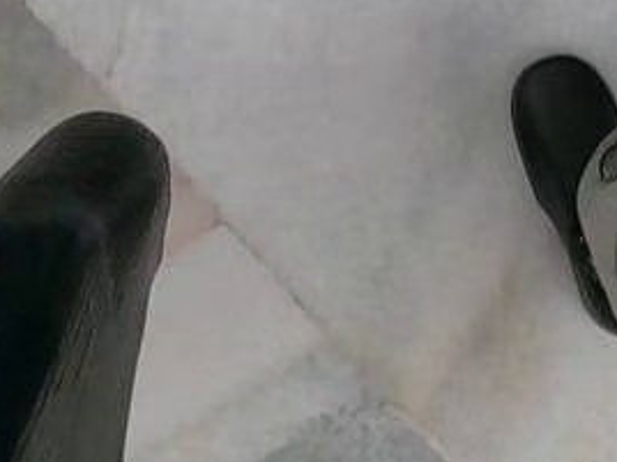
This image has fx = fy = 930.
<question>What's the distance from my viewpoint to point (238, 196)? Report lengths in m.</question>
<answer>0.605 m</answer>
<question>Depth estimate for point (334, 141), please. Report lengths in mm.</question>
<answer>591 mm</answer>
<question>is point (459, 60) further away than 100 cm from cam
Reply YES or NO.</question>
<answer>NO</answer>
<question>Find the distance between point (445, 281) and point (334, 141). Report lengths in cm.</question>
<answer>11.4 cm</answer>
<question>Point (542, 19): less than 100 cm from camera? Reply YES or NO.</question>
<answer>YES</answer>
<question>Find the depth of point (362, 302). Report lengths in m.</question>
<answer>0.609 m</answer>
